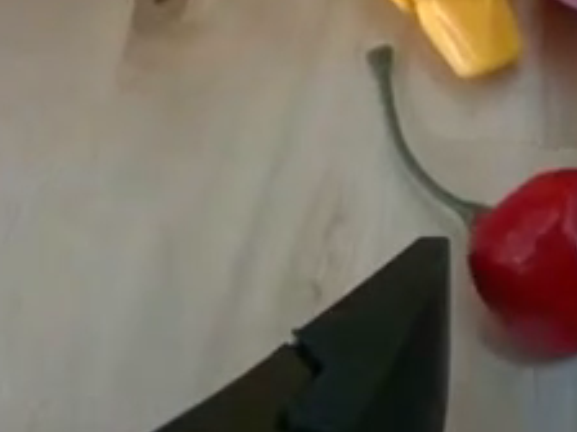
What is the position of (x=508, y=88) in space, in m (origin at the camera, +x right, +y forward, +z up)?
(0.034, 0.124, 0.020)

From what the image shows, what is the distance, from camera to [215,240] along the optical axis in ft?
0.414

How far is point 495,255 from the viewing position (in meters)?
0.104

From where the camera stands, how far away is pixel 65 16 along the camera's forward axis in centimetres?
13.9

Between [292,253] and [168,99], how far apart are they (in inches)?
1.23

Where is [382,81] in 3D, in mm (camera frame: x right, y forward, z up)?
(15, 128, 21)

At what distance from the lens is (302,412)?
0.066 m

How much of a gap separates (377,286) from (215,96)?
0.053 meters

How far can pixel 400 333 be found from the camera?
0.078 metres

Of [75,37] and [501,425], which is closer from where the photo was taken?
[501,425]

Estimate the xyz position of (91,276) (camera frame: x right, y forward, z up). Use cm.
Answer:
(-2.6, 12.8, -0.8)

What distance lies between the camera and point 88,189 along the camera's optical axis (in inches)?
5.16

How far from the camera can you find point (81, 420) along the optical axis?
123 mm

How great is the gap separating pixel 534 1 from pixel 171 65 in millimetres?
58

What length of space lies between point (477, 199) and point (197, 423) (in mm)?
67

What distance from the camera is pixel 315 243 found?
123mm

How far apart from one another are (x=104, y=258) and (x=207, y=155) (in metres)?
0.020

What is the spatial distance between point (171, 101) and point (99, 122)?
0.036ft

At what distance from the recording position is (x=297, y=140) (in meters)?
0.128
